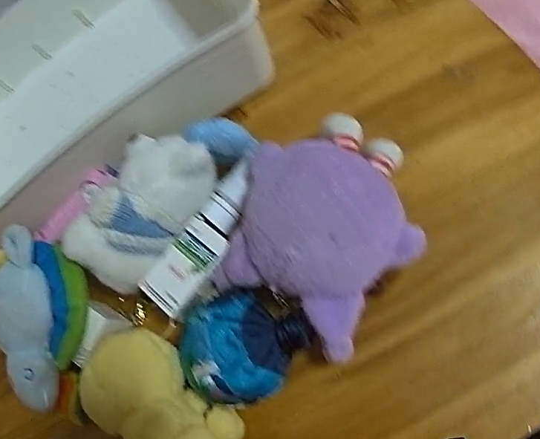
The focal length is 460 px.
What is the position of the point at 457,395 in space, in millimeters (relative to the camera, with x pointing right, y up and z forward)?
(117, -103, 250)

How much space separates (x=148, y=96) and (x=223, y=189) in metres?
0.082

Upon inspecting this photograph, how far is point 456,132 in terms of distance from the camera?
30.9cm

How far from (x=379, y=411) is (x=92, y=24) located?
0.469 metres

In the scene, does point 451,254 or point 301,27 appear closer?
point 451,254

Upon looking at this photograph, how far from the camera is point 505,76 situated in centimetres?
31.5

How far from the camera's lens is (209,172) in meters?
0.293

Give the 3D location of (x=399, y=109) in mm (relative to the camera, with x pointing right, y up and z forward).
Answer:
(95, 84, 326)

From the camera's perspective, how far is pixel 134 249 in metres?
0.282

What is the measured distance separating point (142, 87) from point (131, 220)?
0.088 meters

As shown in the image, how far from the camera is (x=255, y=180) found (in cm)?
27.4

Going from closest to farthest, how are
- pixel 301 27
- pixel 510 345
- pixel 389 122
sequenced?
pixel 510 345, pixel 389 122, pixel 301 27

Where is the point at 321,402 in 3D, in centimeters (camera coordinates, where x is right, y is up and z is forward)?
(3.3, -11.4, 27.1)

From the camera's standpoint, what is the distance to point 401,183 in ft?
1.006

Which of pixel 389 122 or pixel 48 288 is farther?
pixel 389 122

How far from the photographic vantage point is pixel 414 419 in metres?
0.252

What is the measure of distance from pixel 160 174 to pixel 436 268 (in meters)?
0.183

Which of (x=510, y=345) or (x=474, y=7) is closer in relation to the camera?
(x=510, y=345)

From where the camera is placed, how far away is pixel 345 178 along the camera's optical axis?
24.9 centimetres

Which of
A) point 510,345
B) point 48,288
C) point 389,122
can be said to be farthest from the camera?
point 389,122

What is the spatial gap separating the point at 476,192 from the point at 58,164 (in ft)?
0.935

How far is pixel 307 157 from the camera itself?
0.259 m

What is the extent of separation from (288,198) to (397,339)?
11.1cm
